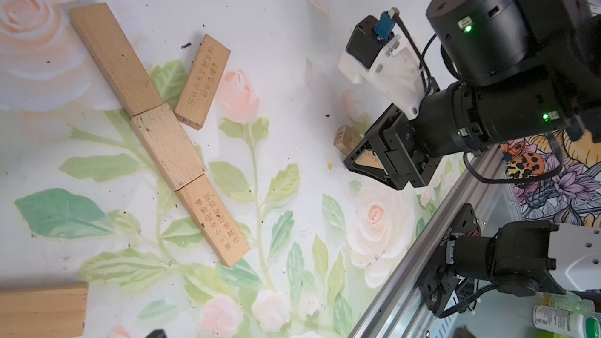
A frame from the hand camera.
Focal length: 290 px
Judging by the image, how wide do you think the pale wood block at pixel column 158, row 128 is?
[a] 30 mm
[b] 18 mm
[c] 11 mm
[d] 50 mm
[a]
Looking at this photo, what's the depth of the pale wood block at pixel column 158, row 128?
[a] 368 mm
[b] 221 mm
[b]
